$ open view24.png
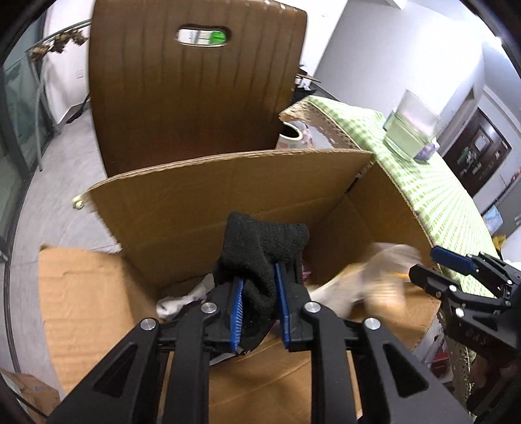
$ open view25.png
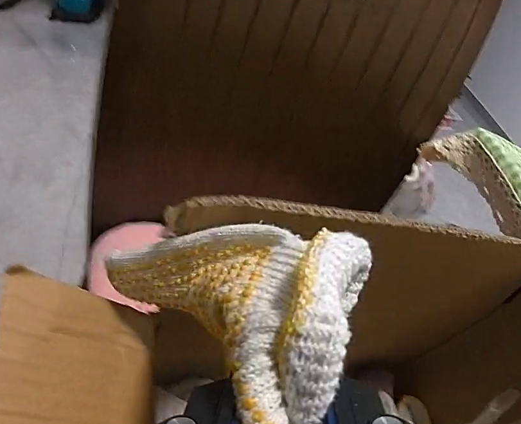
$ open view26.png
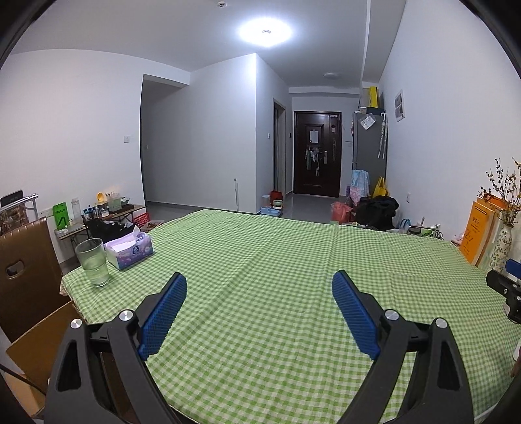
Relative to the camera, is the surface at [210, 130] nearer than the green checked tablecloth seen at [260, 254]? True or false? false
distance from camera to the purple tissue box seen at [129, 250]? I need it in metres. 0.48m
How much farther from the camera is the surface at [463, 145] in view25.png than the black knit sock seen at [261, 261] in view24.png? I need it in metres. 0.26m
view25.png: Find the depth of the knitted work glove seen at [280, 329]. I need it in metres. 0.09m
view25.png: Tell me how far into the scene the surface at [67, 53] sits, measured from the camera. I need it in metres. 1.49m
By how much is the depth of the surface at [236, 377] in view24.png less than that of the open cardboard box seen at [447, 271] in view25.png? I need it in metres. 0.07m
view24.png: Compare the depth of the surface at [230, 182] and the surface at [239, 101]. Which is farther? the surface at [239, 101]
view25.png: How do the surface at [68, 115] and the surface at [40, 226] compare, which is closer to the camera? the surface at [40, 226]
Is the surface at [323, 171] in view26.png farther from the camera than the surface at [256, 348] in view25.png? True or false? true
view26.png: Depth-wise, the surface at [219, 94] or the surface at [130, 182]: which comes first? the surface at [130, 182]
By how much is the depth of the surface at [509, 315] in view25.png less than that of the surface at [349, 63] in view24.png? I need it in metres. 2.11m
